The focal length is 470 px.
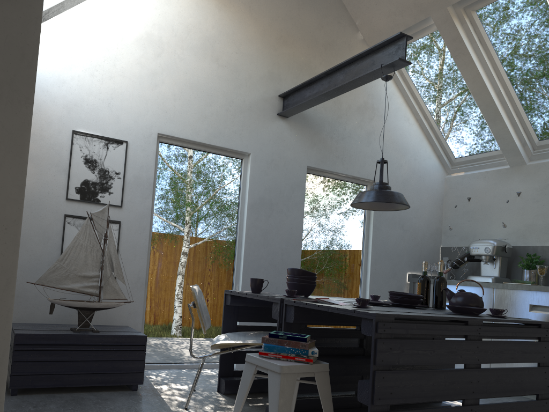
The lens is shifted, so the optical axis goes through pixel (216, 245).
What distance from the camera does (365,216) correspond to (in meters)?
5.43

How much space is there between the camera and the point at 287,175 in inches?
191

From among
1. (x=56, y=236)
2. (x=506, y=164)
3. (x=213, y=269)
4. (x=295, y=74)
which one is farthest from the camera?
(x=506, y=164)

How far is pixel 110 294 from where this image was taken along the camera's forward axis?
356cm

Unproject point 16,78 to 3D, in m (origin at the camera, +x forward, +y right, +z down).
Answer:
(2.04, -0.86, -0.73)

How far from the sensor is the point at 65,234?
3850 mm

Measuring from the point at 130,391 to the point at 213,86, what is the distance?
113 inches

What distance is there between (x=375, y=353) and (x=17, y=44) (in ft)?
7.05

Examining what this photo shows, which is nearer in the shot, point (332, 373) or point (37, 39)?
point (37, 39)

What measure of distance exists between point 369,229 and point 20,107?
4294mm

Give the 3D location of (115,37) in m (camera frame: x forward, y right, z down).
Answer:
(4.07, -0.86, -1.80)

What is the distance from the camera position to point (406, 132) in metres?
5.65

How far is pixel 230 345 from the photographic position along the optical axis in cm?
318

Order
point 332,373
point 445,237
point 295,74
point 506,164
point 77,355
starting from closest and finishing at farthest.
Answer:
point 332,373 → point 77,355 → point 295,74 → point 506,164 → point 445,237

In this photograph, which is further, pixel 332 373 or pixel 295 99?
pixel 295 99

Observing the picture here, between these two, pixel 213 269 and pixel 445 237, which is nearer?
pixel 213 269

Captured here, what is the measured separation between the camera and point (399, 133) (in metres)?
5.59

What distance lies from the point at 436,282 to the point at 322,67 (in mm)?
2807

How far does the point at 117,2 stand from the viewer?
4.08m

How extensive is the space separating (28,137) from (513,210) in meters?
5.11

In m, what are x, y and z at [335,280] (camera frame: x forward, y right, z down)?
(5.22, 1.32, 0.39)

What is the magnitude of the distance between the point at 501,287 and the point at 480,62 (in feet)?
7.41

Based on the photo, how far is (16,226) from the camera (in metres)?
2.04
